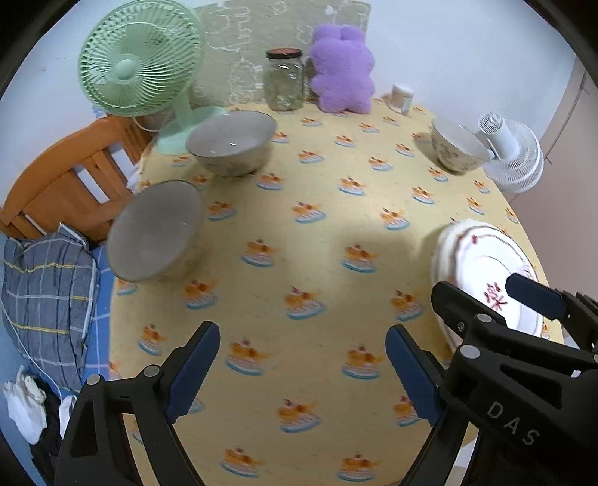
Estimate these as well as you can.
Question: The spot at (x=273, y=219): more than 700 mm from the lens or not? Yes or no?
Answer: no

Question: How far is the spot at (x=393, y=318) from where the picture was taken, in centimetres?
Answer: 22.8 cm

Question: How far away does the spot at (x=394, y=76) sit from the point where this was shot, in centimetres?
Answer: 42.6 cm

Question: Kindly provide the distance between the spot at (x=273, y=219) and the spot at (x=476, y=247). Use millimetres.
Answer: 260 mm

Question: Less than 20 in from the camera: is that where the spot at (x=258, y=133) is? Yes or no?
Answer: yes

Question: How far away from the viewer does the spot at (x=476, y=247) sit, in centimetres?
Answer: 22.2 cm

